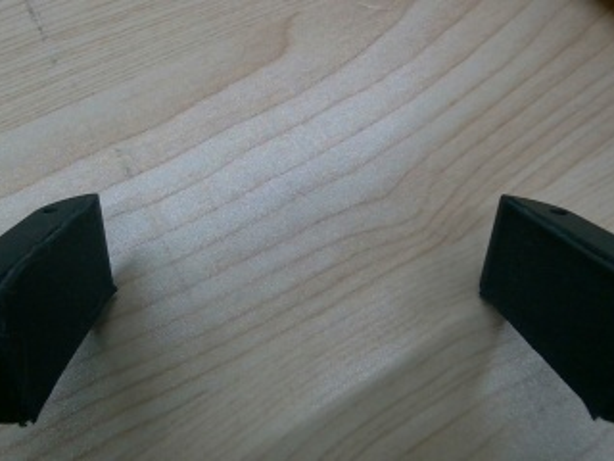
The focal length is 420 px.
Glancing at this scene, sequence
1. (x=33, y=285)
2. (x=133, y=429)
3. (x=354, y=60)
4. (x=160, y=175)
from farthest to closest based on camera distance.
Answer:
(x=354, y=60)
(x=160, y=175)
(x=133, y=429)
(x=33, y=285)

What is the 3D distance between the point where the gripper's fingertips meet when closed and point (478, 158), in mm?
53

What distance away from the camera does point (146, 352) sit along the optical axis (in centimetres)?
8.8

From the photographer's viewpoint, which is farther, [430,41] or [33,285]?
[430,41]

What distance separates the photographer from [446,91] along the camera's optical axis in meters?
0.126

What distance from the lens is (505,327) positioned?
100 millimetres

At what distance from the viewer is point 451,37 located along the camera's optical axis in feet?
0.441

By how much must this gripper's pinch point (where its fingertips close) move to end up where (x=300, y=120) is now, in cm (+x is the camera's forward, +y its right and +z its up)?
(0.3, -0.2, 3.7)

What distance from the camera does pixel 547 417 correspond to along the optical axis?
9.4cm

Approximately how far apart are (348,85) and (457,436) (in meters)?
0.094

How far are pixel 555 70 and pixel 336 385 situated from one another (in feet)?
0.380

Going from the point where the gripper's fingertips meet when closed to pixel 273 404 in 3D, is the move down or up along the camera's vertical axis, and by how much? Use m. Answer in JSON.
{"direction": "down", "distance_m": 0.030}

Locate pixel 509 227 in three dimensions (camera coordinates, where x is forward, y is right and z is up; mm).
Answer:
(86, 40, 1)

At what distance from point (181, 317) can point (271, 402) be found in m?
0.027

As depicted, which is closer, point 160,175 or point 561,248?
point 561,248

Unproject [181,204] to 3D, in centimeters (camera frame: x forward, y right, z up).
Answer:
(10.3, -3.2, 0.7)

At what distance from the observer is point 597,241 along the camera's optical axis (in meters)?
0.073

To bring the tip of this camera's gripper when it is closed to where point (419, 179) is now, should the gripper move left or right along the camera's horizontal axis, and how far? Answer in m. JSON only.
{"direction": "right", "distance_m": 0.029}

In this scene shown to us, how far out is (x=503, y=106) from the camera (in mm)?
126

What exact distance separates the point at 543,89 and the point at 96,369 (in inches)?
5.65

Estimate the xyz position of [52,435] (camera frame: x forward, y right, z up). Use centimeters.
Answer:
(8.0, -5.2, -4.2)

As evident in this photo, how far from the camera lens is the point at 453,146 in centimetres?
11.8

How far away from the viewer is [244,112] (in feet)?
0.378

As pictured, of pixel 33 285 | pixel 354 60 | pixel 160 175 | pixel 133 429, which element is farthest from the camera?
pixel 354 60

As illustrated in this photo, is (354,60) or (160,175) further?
(354,60)

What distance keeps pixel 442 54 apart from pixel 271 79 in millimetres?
54
